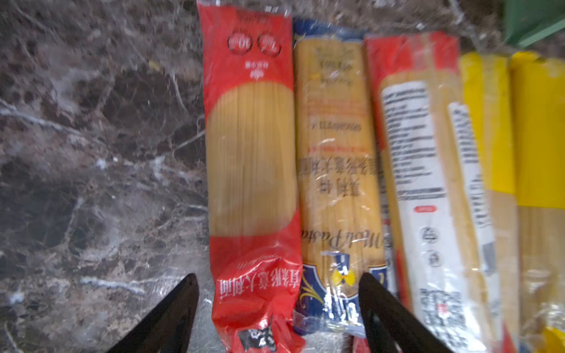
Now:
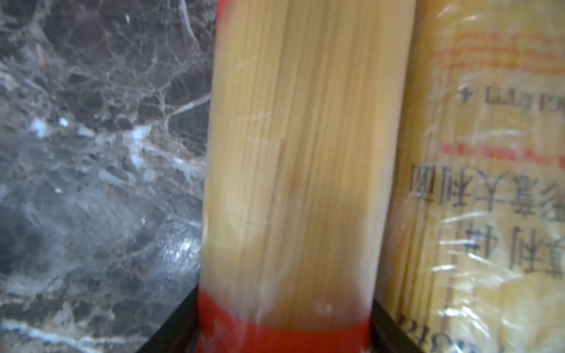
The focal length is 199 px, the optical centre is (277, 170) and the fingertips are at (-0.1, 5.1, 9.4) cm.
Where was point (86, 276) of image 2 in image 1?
[131, 244]
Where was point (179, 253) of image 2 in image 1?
[185, 223]
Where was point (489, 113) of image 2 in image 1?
[322, 133]
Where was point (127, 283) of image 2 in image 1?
[156, 245]
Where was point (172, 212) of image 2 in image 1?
[180, 201]
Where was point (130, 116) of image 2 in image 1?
[153, 152]
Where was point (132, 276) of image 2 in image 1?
[158, 240]
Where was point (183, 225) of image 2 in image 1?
[187, 207]
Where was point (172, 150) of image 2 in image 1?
[177, 167]
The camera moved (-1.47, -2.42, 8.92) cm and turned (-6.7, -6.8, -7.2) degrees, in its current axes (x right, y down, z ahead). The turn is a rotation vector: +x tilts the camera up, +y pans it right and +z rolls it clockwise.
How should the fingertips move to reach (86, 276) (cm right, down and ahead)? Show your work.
Same point in image 1: (131, 244)
Lens distortion: small
With the camera's turn undone = (131, 244) rotated by (6.7, 6.8, 7.2) degrees = (162, 199)
Disparity in y = 199 - 276 = -77 px
Pixels from centre = 199 - 170 = 29 px
Depth = (focal length · move down - pixels from centre · move ahead) / disparity = (199 · (-2.42) - 29 · 8.92) / (-77) = (-481.58 - 258.68) / (-77) = -740.26 / (-77) = 9.6 cm
Right of the camera ≈ -9.2 cm
Down from the camera ≈ 4.8 cm
From the fingertips = (right, down, depth) - fingertips = (-9.2, 4.8, 9.6) - (-0.1, 5.1, 9.4) = (-9.1, -0.3, 0.2) cm
Between the fingers? no
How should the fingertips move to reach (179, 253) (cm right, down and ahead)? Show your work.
Same point in image 1: (185, 223)
Lens distortion: small
With the camera's turn undone = (185, 223) rotated by (6.7, 6.8, 7.2) degrees = (210, 187)
Disparity in y = 187 - 253 = -66 px
Pixels from centre = 187 - 170 = 17 px
Depth = (focal length · move down - pixels from centre · move ahead) / disparity = (199 · (-2.42) - 17 · 8.92) / (-66) = (-481.58 - 151.64) / (-66) = -633.22 / (-66) = 9.6 cm
Right of the camera ≈ -4.7 cm
Down from the camera ≈ 3.7 cm
From the fingertips = (right, down, depth) - fingertips = (-4.7, 3.7, 9.6) - (-0.1, 5.1, 9.4) = (-4.6, -1.4, 0.2) cm
Between the fingers? maybe
